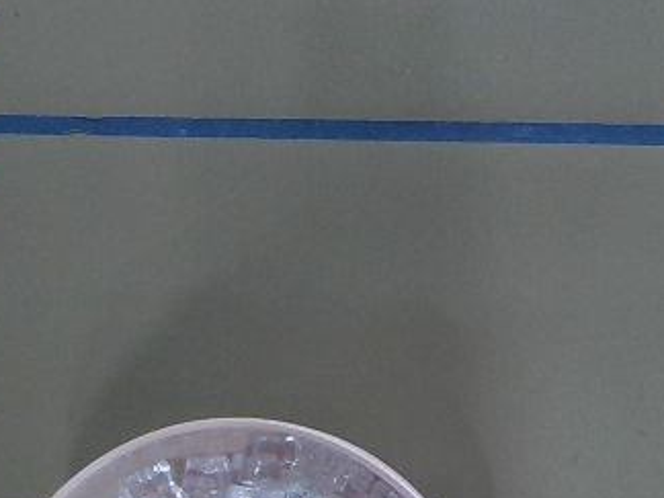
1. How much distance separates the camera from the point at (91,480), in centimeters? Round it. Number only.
39
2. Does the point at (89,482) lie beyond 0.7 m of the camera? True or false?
False.
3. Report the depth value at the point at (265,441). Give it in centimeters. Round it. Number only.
39
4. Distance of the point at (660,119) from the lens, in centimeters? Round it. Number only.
44
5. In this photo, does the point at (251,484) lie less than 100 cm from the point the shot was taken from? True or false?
True.
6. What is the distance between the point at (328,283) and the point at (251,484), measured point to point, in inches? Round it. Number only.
4
